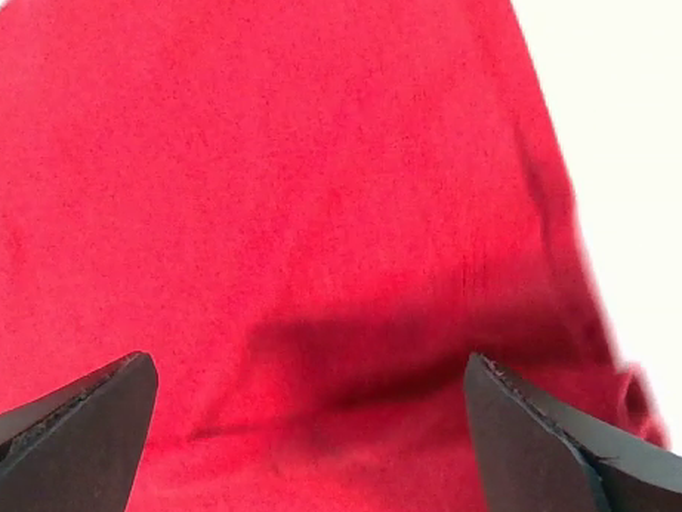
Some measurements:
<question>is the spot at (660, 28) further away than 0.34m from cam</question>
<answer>No.</answer>
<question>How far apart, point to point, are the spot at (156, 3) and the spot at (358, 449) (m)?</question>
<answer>Roughly 0.156m.</answer>
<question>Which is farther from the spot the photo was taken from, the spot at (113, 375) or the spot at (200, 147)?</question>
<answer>The spot at (200, 147).</answer>
